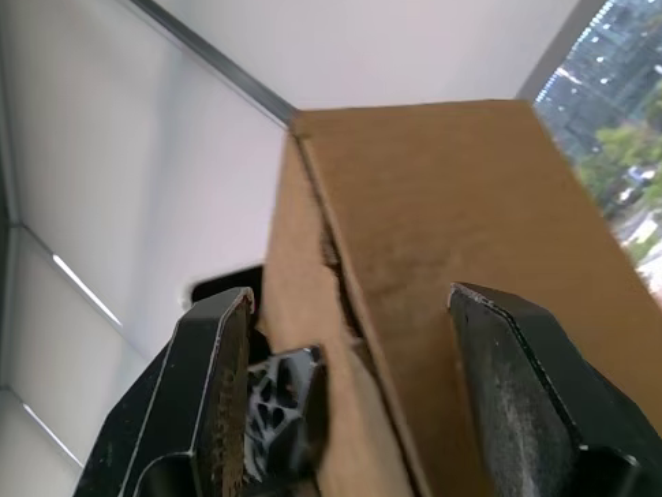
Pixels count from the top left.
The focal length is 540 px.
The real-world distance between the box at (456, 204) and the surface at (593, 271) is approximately 0.035m.
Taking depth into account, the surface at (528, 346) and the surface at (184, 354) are 0.047m apart.
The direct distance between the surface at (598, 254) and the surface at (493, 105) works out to 0.047m.
